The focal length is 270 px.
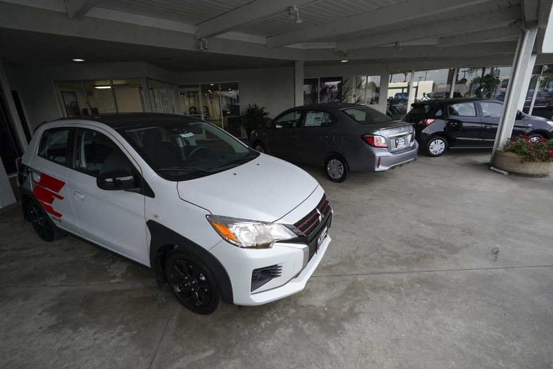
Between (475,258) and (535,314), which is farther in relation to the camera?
(475,258)

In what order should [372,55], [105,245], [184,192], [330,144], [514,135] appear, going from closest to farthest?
1. [184,192]
2. [105,245]
3. [330,144]
4. [514,135]
5. [372,55]

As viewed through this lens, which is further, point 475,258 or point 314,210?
point 475,258

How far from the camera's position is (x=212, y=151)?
290 centimetres

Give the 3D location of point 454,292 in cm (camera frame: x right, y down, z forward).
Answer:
(170, 103, 256)

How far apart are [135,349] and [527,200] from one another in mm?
6044

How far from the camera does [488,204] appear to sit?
4.50m

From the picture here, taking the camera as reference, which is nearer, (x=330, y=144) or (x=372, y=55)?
(x=330, y=144)

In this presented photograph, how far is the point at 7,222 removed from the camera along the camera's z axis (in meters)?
4.23

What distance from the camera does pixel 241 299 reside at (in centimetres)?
199

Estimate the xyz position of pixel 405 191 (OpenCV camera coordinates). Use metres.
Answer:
(2.49, 0.13, 5.19)

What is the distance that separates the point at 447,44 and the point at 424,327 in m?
10.7

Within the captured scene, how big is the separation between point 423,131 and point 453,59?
7079 mm

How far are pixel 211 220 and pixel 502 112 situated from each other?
7.44m

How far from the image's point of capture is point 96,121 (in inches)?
104

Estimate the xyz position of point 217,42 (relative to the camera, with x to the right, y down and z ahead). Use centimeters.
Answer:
(-169, -406, 770)

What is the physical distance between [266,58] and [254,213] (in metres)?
8.50

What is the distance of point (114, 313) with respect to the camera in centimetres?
239

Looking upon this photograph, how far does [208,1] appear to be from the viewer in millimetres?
5277

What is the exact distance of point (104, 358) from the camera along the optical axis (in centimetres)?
197

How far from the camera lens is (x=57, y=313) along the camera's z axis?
2.40 m

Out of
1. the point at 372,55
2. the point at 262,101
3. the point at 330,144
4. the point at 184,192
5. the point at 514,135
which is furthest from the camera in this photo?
the point at 262,101

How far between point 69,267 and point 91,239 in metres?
0.65
